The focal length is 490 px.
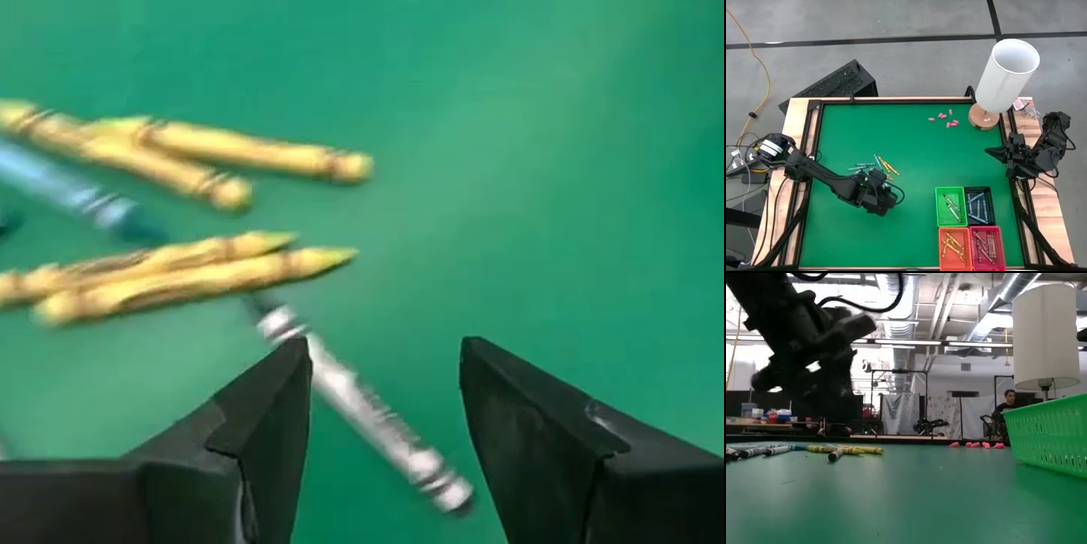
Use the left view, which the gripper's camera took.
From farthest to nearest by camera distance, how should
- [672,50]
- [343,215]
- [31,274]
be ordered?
1. [672,50]
2. [343,215]
3. [31,274]

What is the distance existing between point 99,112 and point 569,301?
184 millimetres

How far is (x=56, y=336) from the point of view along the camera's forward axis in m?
0.143

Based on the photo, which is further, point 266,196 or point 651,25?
point 651,25

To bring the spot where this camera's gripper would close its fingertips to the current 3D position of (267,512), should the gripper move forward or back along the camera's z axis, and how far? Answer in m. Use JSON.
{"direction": "back", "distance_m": 0.040}

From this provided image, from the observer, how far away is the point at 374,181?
182mm

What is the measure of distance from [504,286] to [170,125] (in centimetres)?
13.4

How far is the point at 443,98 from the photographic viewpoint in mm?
201

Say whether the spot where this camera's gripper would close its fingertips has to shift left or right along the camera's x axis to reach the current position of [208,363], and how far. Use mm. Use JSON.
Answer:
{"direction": "left", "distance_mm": 53}

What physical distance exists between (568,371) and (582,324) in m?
0.020

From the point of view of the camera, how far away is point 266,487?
0.068 meters

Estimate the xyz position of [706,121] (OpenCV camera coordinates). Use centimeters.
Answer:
(15.5, -6.8, 22.6)

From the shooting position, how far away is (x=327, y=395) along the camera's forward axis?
15.3 cm

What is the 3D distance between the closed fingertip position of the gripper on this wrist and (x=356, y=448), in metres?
0.057

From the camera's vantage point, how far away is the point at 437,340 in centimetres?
17.1

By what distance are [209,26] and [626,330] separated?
19.8 cm

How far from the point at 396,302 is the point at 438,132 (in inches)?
2.87

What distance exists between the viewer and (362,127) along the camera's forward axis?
0.188 meters

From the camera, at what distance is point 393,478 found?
153 millimetres

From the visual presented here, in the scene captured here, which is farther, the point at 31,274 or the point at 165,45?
the point at 165,45

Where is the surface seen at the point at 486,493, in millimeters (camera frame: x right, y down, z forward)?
(40, 71, 156)

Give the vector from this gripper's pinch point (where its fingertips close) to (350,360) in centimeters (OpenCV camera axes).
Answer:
(-0.9, 0.9, 5.1)

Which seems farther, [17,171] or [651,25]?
[651,25]

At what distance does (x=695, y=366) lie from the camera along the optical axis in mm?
188

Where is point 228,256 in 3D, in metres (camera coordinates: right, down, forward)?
(-0.043, -0.005, 0.155)

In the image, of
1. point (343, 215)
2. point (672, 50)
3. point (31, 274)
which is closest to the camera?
point (31, 274)

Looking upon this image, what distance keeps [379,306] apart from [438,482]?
0.194ft
